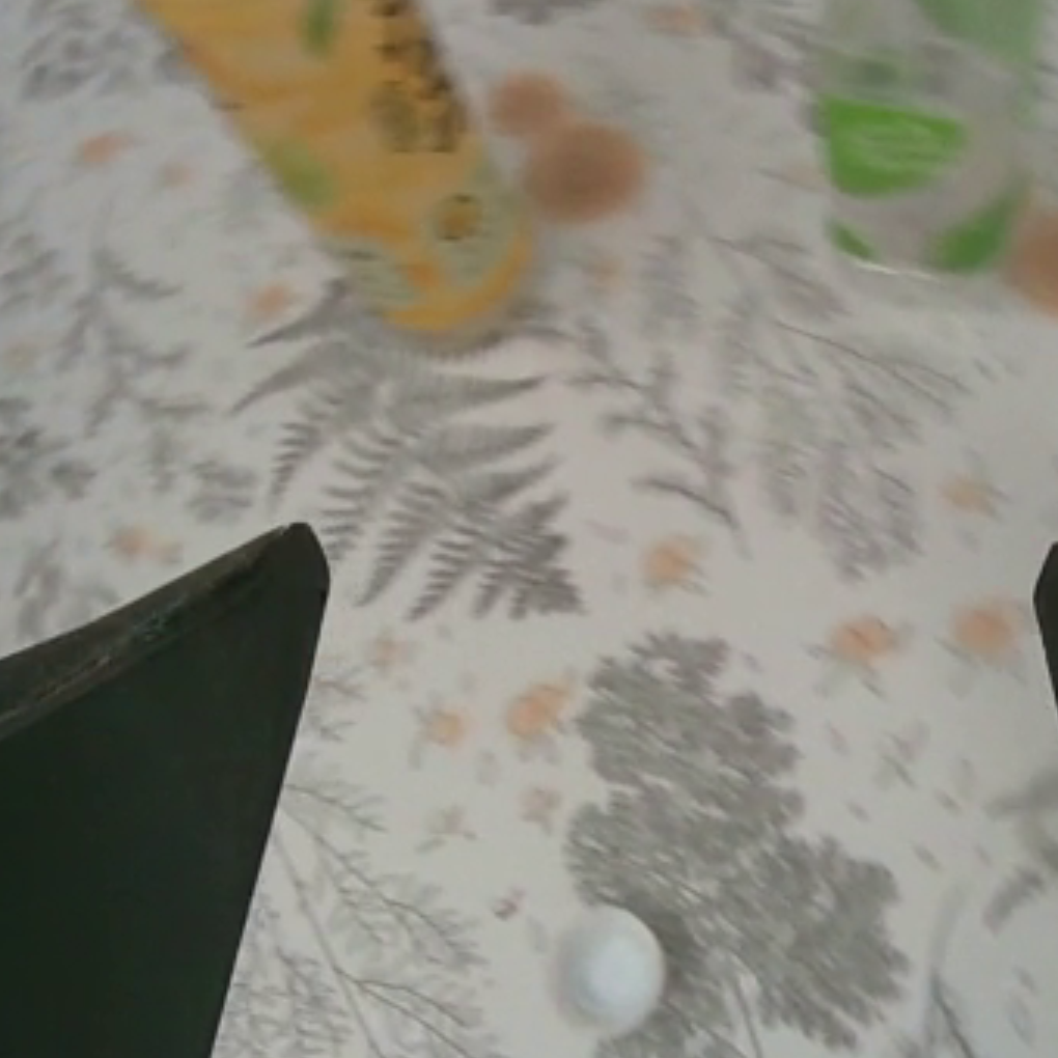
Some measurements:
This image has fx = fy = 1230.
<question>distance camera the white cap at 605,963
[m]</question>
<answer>0.322 m</answer>
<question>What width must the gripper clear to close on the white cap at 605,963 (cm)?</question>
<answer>3.0 cm</answer>
